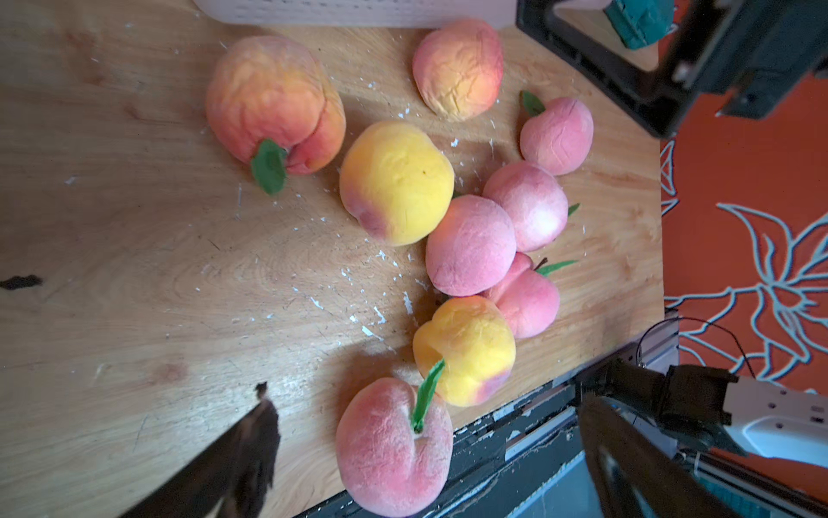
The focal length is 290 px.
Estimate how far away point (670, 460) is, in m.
0.066
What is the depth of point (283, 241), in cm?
20.3
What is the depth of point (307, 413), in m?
0.213
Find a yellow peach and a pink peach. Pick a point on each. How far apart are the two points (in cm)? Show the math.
Yellow peach: pixel (398, 173), depth ≈ 17.5 cm
Pink peach: pixel (392, 462), depth ≈ 17.2 cm
Offset in the image plane ≈ 16.2 cm
Depth offset = 17.5 − 17.2 = 0.3 cm
Straight-line distance = √(offset in the image plane² + depth offset²) = √(16.2² + 0.3²) = 16.2 cm
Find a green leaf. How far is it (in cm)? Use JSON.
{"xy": [429, 385], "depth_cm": 20.1}
